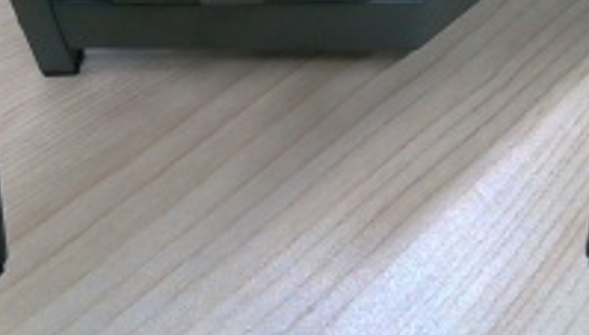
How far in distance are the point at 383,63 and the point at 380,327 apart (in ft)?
0.296

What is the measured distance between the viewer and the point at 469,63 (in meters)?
0.211

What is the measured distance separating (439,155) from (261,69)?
63 millimetres

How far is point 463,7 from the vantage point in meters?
0.205

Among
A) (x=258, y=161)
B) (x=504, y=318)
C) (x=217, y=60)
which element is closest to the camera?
(x=504, y=318)

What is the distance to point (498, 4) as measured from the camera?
22.9cm

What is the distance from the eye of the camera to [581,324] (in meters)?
0.156

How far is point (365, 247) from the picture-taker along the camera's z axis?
0.168 metres

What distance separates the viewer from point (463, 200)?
17.7 centimetres

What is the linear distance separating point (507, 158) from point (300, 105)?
0.200ft

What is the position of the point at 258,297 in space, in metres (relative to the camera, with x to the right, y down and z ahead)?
(-0.009, 0.031, 0.160)

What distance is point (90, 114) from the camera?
198 millimetres

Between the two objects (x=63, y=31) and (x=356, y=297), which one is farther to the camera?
(x=63, y=31)

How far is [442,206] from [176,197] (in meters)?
0.072

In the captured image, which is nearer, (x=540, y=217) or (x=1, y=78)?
(x=540, y=217)

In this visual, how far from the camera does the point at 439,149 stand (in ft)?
0.619

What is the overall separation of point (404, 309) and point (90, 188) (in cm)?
9.1

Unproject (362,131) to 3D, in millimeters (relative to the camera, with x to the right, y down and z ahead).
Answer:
(20, -11, 193)

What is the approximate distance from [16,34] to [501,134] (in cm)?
16.9

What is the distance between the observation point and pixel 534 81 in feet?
0.673

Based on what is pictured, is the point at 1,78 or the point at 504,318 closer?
the point at 504,318

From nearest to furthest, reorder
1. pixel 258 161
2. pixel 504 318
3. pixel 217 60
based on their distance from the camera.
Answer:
1. pixel 504 318
2. pixel 258 161
3. pixel 217 60

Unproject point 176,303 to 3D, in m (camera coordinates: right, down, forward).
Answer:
(-0.029, 0.033, 0.158)
